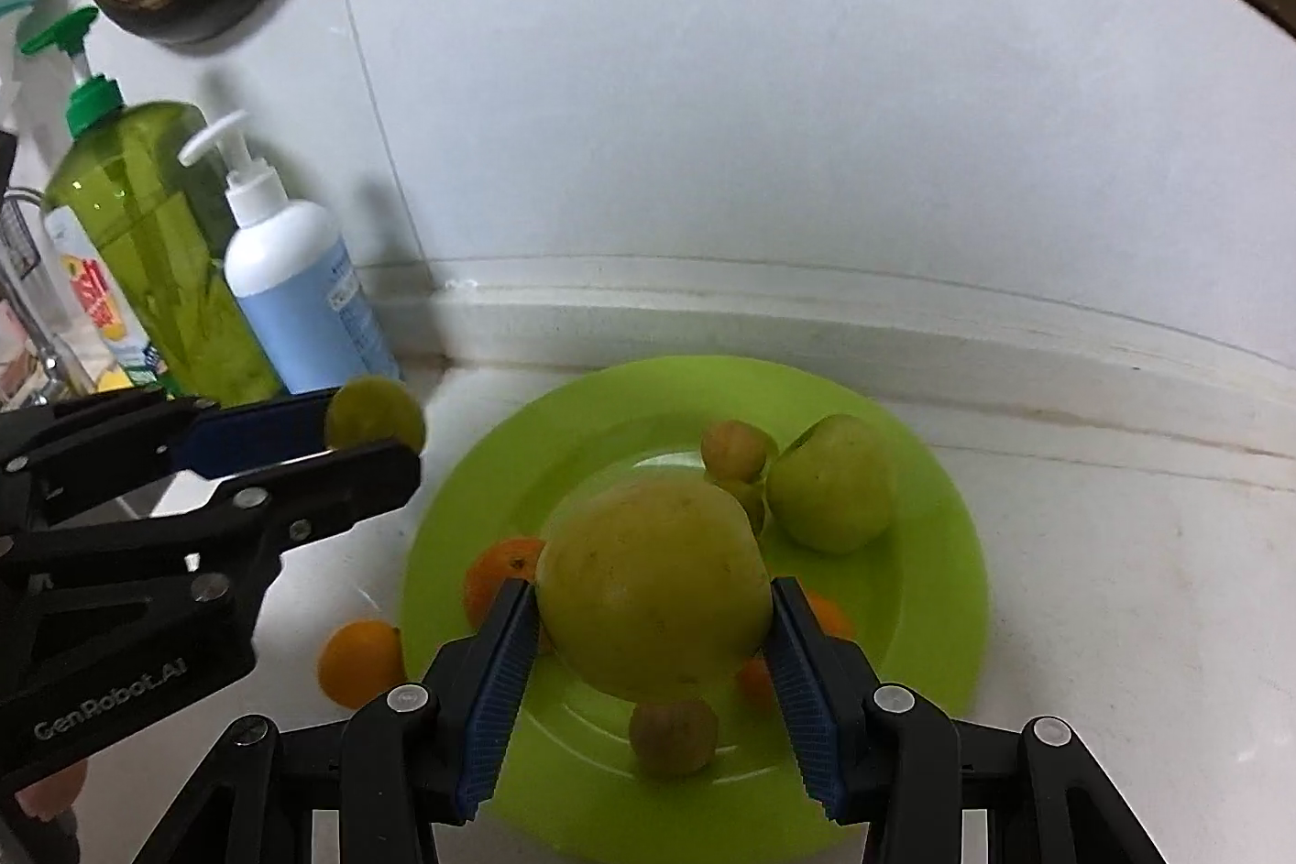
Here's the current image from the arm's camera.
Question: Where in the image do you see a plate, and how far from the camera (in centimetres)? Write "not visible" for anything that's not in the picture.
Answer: column 935, row 613, 17.5 cm

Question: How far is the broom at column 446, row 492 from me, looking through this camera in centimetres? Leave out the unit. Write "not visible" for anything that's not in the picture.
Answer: not visible

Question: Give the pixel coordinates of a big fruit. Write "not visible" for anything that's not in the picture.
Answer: column 654, row 587

